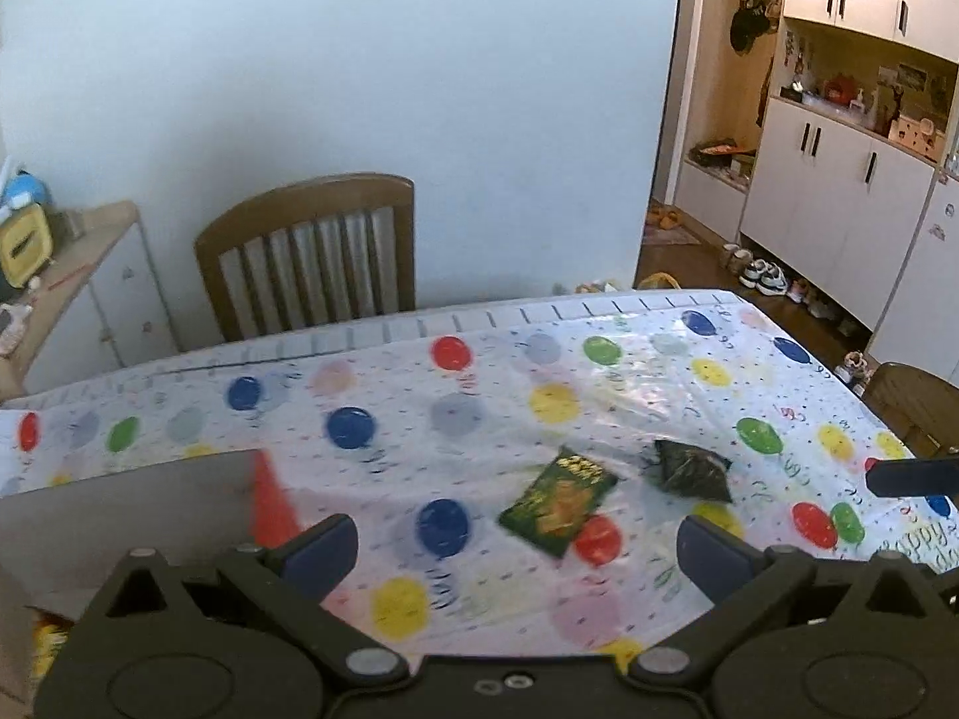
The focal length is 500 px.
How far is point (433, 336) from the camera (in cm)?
50.5
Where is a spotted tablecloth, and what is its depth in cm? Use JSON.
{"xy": [505, 377], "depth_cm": 46.4}
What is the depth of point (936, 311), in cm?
139.2
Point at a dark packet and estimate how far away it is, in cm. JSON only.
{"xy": [692, 471], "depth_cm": 35.9}
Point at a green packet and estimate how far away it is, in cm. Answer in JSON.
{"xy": [558, 500], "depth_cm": 35.0}
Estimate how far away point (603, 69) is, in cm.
95.5
